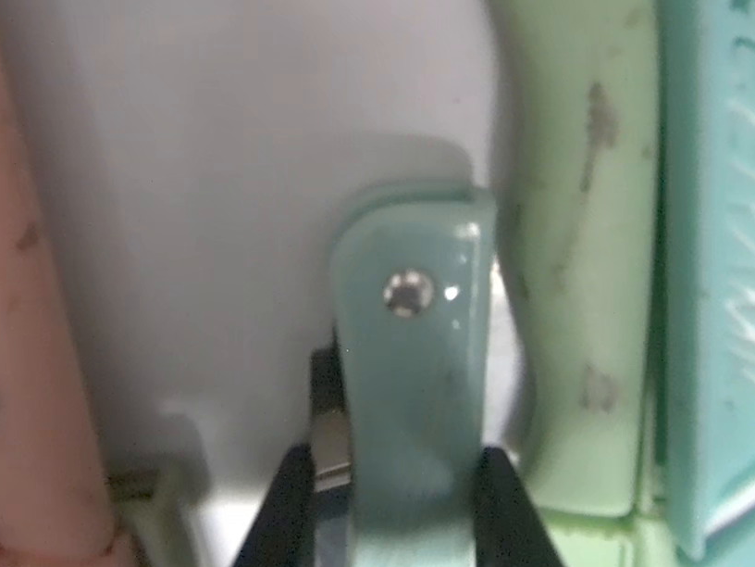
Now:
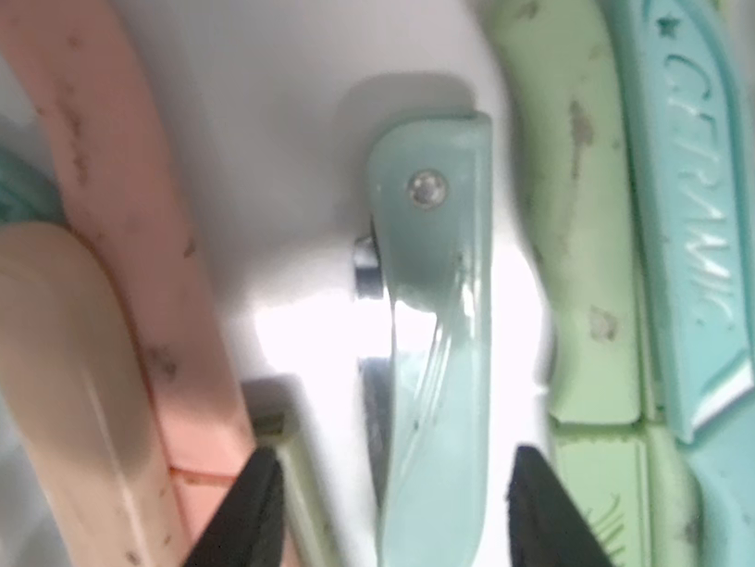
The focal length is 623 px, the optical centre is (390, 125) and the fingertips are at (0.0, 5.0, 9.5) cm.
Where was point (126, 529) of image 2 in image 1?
out of view
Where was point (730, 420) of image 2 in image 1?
[751, 531]
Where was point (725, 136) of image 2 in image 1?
out of view
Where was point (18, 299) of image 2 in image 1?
out of view
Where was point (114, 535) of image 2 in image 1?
out of view
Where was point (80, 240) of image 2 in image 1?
out of view
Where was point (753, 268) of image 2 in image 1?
out of view
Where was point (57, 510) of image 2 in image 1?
out of view
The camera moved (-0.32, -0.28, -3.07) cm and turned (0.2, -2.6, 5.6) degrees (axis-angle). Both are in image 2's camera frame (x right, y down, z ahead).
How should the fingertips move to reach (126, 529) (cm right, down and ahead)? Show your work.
Same point in image 1: out of view, so can't triangulate
Estimated depth ≈ 10.4 cm
Right of the camera ≈ -4.4 cm
Down from the camera ≈ 6.3 cm
Offset = (right, down, depth) − fingertips = (-4.4, 6.3, 10.4) − (0.0, 5.0, 9.5) = (-4.4, 1.3, 0.9) cm
Between the fingers? maybe
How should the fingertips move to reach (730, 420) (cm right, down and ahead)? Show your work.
Same point in image 1: (751, 531)
Lens distortion: small
Without the rotation = (751, 531) rotated by (-0.2, 2.6, -5.6) degrees = (830, 506)
Parallax in x = 830 − 730 = 100 px
Pixels from centre = 830 − 390 = 440 px
Depth = (focal length × move right − pixels from centre × move ahead) ÷ parallax = (623 × (-0.32) − 440 × (-3.07)) ÷ 100 = (-199.36 − (-1350.8)) ÷ 100 = 1151.44 ÷ 100 = 11.5 cm
Right of the camera ≈ 6.3 cm
Down from the camera ≈ 5.1 cm
Offset = (right, down, depth) − fingertips = (6.3, 5.1, 11.5) − (0.0, 5.0, 9.5) = (6.3, 0.1, 2.0) cm
Between the fingers? no
